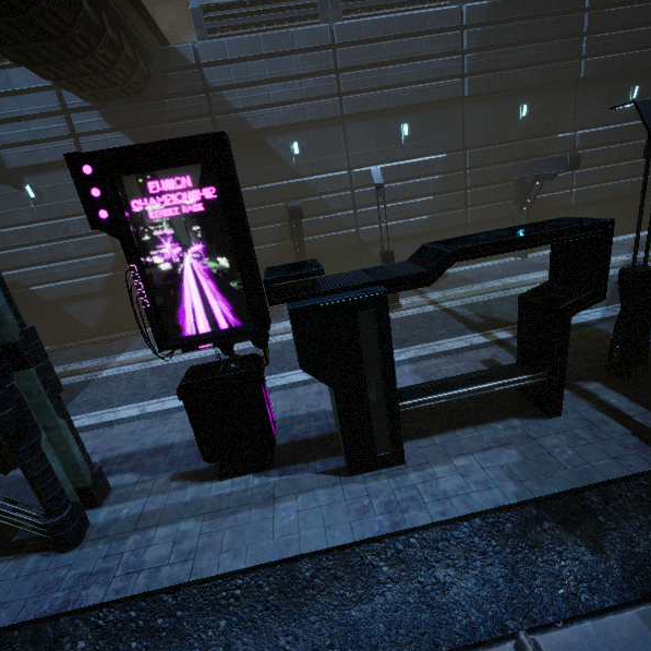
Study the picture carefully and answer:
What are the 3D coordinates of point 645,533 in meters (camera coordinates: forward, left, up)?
(5.39, -4.91, -3.20)

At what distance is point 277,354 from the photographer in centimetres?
1234

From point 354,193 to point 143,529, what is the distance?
16.1 metres

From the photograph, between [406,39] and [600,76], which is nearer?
[406,39]

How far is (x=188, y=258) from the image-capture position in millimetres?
5707

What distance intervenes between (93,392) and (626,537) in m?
14.2

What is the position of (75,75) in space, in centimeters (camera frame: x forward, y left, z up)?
(1197, 862, 863)

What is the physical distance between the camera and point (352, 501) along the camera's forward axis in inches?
237

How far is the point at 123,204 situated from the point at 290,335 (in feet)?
29.8

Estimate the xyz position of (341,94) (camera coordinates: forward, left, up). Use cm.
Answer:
(1624, -77, 1082)

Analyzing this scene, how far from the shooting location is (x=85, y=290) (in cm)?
1744

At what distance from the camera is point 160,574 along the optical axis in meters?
5.33

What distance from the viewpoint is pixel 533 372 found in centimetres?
728

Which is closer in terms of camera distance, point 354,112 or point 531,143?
point 354,112

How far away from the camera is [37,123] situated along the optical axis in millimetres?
14976

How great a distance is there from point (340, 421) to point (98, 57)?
13.8m

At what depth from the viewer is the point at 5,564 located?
596cm

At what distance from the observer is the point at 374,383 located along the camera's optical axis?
6.01 metres

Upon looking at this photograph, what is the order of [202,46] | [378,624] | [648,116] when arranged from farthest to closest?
[202,46] → [648,116] → [378,624]

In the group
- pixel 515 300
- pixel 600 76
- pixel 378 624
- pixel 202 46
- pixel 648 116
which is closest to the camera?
pixel 378 624

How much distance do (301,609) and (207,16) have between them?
20490 millimetres

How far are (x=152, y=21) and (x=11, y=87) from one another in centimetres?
691

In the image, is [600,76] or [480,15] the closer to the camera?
[480,15]
